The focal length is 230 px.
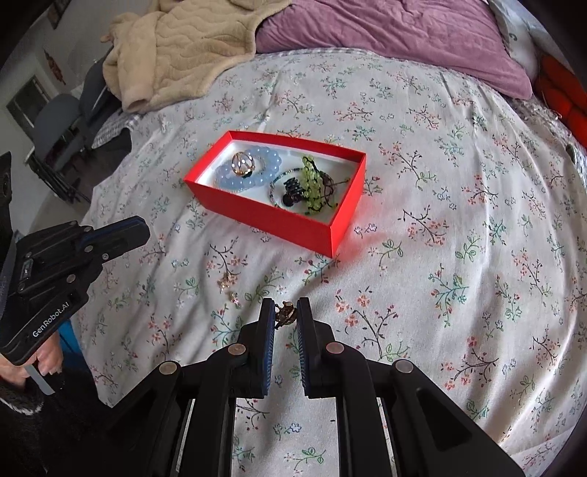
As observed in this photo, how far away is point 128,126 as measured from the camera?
0.595 m

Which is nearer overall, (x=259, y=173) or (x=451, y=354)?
(x=451, y=354)

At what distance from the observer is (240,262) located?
0.235 meters

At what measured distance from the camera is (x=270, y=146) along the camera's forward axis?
0.250 metres

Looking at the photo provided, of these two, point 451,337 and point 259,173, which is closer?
point 451,337

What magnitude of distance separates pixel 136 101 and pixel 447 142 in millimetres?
868

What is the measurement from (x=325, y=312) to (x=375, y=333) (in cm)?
4.8

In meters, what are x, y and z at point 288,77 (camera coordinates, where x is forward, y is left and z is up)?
(0.340, -0.002, 0.326)

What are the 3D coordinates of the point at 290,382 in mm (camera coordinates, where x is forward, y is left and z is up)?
(169, -3, -115)

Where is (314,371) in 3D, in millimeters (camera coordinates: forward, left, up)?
(72, -10, -44)

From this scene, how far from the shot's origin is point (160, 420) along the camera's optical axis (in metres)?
0.042

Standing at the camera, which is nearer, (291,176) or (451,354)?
(451,354)

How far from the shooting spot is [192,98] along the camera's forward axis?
1.427ft

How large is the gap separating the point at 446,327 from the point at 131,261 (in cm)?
38.9

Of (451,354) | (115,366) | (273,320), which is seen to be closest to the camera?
(273,320)

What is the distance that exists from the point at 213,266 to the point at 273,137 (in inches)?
6.41

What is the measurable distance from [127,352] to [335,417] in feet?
0.805

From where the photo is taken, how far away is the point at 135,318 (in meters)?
0.227

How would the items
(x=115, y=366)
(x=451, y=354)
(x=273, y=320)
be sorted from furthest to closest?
(x=115, y=366), (x=451, y=354), (x=273, y=320)

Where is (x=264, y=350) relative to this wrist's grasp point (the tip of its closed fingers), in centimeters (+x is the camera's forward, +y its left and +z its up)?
(-5.0, 1.0, -0.3)

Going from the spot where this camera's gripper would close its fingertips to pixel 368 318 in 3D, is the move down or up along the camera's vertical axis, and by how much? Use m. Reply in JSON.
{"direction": "down", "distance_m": 0.024}

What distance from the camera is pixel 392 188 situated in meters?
0.233

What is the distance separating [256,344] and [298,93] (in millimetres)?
404

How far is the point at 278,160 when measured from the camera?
0.775 ft

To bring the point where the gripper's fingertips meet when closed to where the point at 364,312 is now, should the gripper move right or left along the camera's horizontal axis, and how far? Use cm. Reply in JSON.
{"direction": "right", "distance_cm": 6.7}

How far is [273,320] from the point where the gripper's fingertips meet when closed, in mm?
29

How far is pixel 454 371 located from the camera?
0.134 metres
